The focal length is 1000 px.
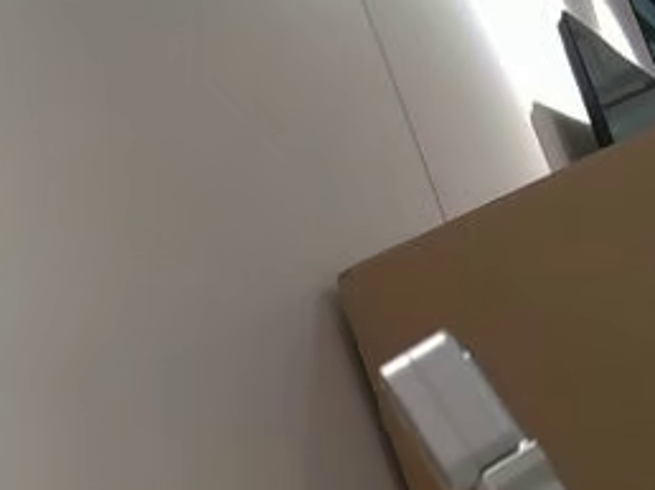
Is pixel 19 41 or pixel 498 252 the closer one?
pixel 19 41

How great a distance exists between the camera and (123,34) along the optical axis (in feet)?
3.153

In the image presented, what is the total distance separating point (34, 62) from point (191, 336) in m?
0.261

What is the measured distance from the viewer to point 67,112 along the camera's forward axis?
2.747 ft

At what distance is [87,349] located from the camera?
2.444ft

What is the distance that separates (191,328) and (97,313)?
0.116 m

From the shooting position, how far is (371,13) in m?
1.556

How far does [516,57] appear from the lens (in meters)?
2.142

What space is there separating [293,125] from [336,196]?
0.100 meters

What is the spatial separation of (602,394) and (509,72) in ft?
3.863

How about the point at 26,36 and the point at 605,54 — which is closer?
the point at 26,36

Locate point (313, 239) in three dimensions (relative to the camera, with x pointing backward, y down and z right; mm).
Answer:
(-1134, -4, -16)

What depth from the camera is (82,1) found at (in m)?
0.923

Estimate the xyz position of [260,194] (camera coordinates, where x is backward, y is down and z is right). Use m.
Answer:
(-1.066, -0.052, -0.072)

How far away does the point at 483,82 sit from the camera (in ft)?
6.114

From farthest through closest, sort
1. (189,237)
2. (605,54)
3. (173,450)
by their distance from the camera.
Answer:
(605,54), (189,237), (173,450)

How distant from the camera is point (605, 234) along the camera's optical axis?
38.34 inches

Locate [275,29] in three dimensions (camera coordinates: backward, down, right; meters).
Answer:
(-1.273, -0.266, -0.066)

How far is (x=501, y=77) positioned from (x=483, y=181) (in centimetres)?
41.2

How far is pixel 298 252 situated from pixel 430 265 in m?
0.144

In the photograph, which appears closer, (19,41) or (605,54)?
(19,41)

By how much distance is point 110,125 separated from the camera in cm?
88.5

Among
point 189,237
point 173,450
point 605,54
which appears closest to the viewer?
point 173,450
